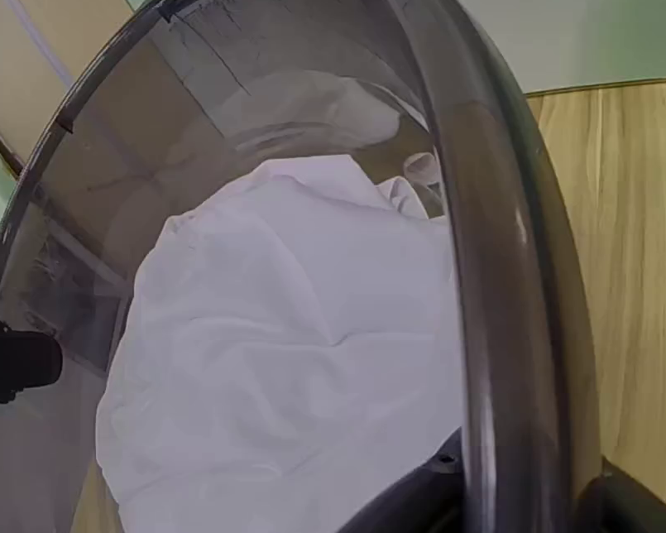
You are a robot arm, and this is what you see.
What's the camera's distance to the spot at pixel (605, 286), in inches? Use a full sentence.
In this image, the depth of the spot at pixel (605, 286) is roughly 13.3 in.
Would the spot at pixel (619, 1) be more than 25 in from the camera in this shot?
no
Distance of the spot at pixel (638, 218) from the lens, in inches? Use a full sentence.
The spot at pixel (638, 218) lies at roughly 13.7 in from the camera.
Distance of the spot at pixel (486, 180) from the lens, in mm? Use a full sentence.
The camera is separated from the spot at pixel (486, 180) by 78 mm.
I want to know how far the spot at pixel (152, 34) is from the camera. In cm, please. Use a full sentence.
Measured from the camera, the spot at pixel (152, 34) is 25.7 cm away.
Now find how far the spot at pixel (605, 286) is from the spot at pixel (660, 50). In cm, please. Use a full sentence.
In the real scene, the spot at pixel (660, 50) and the spot at pixel (605, 286) are separated by 29.4 cm, point to point.
